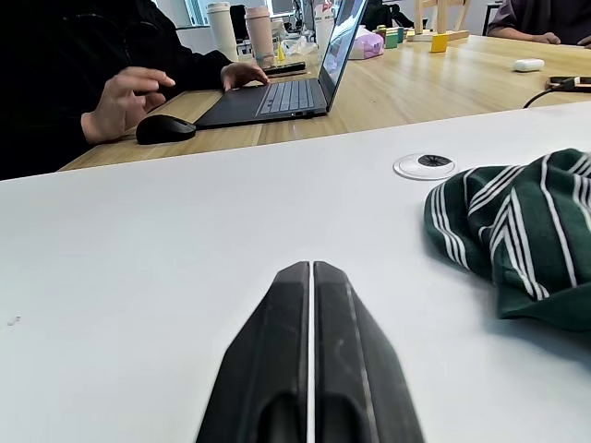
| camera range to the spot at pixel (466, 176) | 185 millimeters |
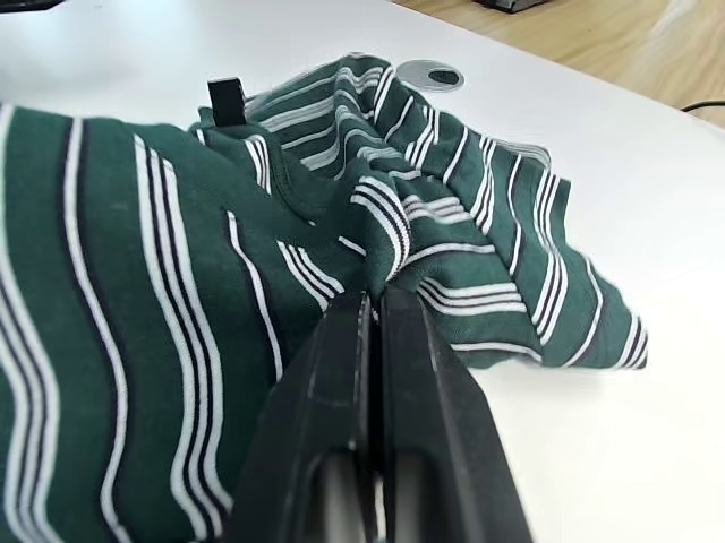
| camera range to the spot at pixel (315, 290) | 105 millimeters |
